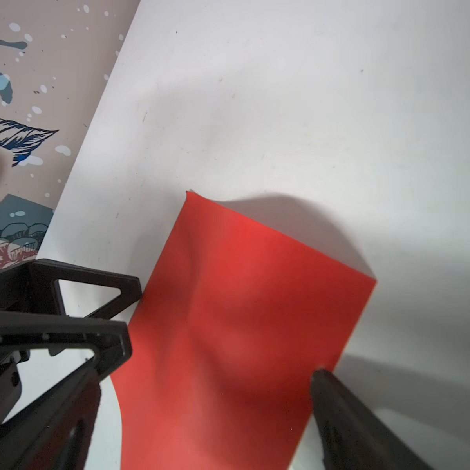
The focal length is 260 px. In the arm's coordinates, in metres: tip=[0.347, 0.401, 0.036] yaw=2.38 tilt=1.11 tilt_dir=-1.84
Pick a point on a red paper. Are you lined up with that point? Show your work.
Red paper: pixel (238, 413)
Where the gripper would land if lowered vertically: (248, 380)
Offset right in the picture: about -0.007 m
Offset up in the picture: about -0.011 m
Picture right, in the arm's axes = (cos(yaw), sin(yaw)) = (cos(2.38), sin(2.38)) = (-0.724, 0.690)
Picture up, in the arm's axes = (-sin(yaw), cos(yaw)) = (-0.690, -0.724)
Move = offset right * picture right + offset up * picture up = -0.007 * (-0.724, 0.690) + (-0.011) * (-0.690, -0.724) = (0.013, 0.003) m
New position = tip + move = (0.347, 0.401) + (0.013, 0.003) = (0.360, 0.404) m
Distance to move = sqrt(0.013^2 + 0.003^2) = 0.013 m
Lined up (within 0.02 m)? 0.013 < 0.02, so yes
